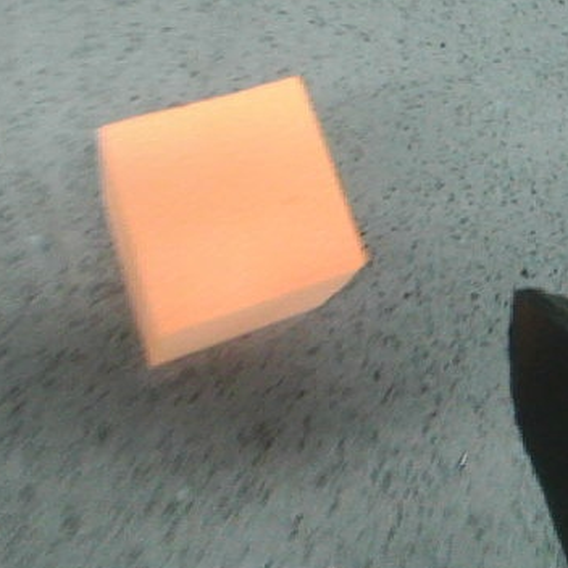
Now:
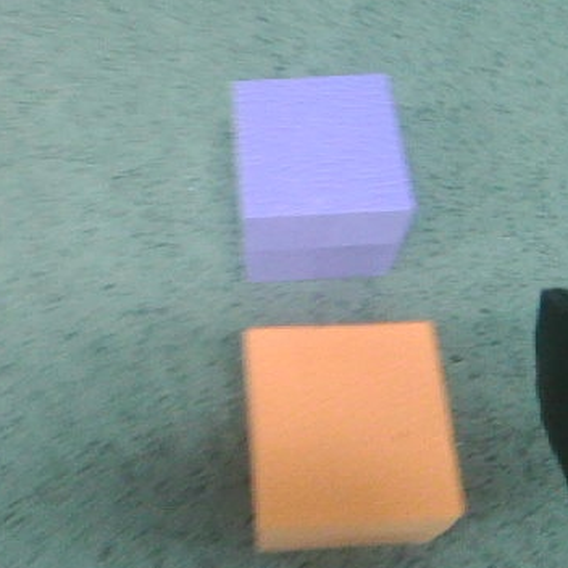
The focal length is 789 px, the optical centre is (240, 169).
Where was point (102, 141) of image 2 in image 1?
out of view
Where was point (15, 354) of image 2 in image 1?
out of view
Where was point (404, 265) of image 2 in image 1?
out of view
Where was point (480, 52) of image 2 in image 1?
out of view
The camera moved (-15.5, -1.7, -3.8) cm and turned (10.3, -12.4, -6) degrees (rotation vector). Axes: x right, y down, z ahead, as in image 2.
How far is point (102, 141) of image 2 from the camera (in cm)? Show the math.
Match in image 1: out of view, so can't triangulate
Depth ≈ 36.0 cm
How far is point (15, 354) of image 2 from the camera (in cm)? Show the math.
Match in image 1: out of view, so can't triangulate
Depth ≈ 30.9 cm
